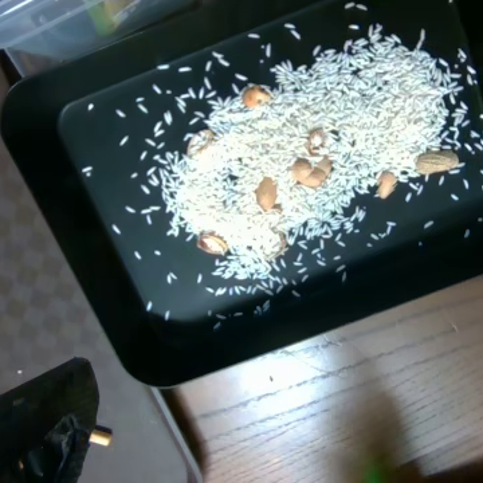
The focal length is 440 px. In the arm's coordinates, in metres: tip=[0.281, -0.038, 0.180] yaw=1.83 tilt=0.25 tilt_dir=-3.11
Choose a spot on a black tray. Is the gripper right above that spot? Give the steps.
Black tray: pixel (61, 140)
Where the gripper would land: (290, 237)
Offset right in the picture ≈ -0.139 m
Offset up in the picture ≈ 0.061 m
Picture right, in the arm's axes = (cos(yaw), sin(yaw)) = (cos(1.83), sin(1.83)) = (-0.256, 0.967)
Picture up, in the arm's axes = (-sin(yaw), cos(yaw)) = (-0.967, -0.256)
Move = offset right × picture right + offset up × picture up = -0.139 × (-0.256, 0.967) + 0.061 × (-0.967, -0.256) = (-0.023, -0.150) m
New position = tip + move = (0.281, -0.038) + (-0.023, -0.150) = (0.258, -0.188) m
Length of the move = √((-0.023)² + (-0.150)²) = 0.152 m
Lined up (within 0.02 m)? 0.152 ≥ 0.02, so no
